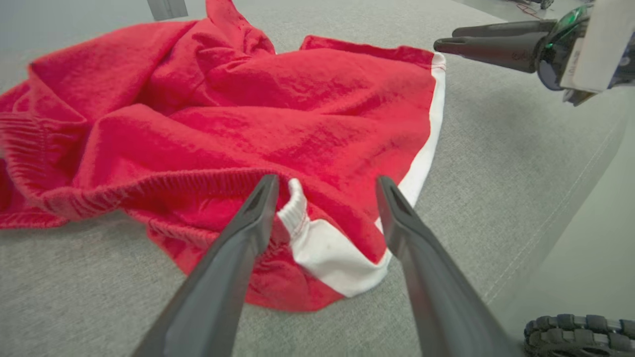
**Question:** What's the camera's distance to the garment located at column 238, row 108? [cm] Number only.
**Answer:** 15.5

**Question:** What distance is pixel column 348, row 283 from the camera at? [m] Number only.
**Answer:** 0.127

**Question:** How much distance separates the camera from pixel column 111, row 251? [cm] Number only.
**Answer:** 12.3

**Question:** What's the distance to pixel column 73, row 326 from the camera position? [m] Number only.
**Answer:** 0.103

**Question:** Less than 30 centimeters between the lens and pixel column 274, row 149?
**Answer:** Yes.

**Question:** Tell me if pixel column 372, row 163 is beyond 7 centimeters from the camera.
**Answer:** Yes.

